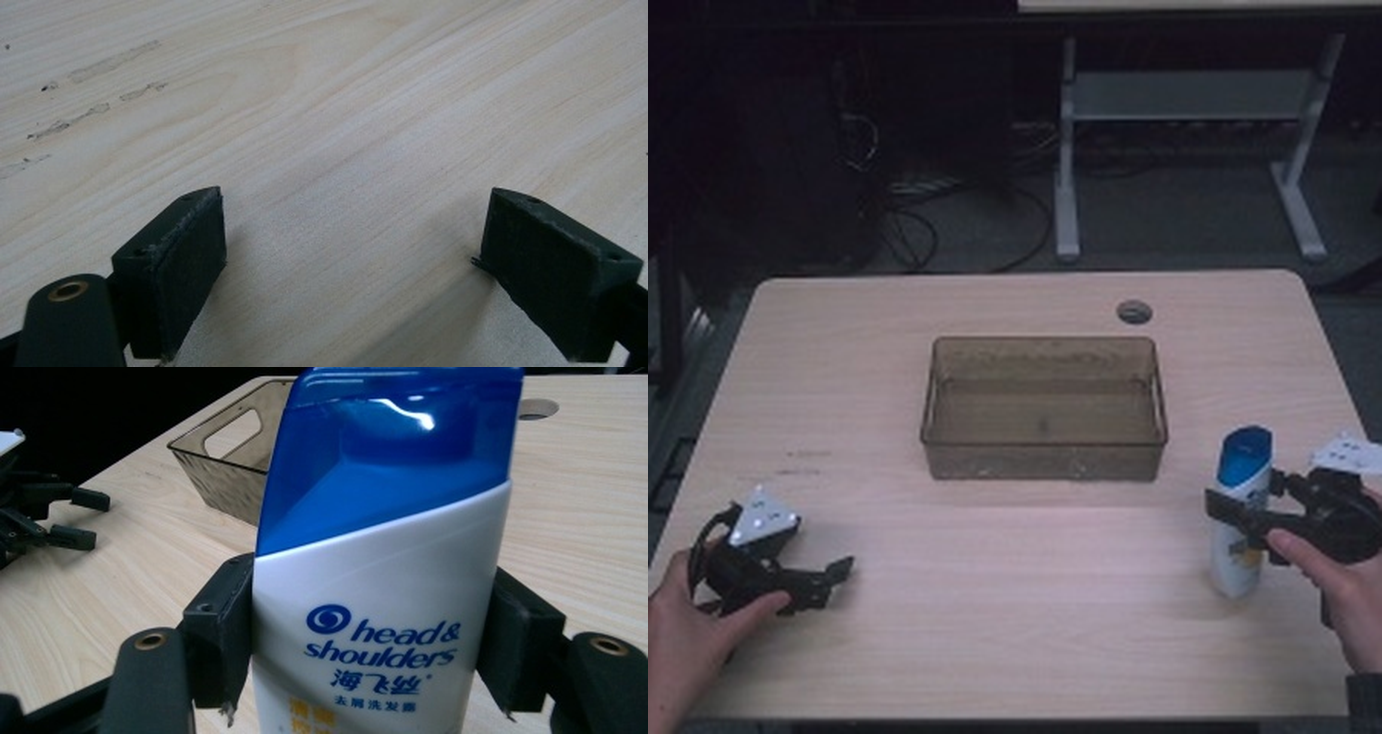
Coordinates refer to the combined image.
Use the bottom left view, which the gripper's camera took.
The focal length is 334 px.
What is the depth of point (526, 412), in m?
0.368
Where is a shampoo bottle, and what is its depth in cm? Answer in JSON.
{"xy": [382, 557], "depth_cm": 6.5}
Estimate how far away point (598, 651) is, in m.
0.060
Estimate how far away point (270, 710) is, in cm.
9.0
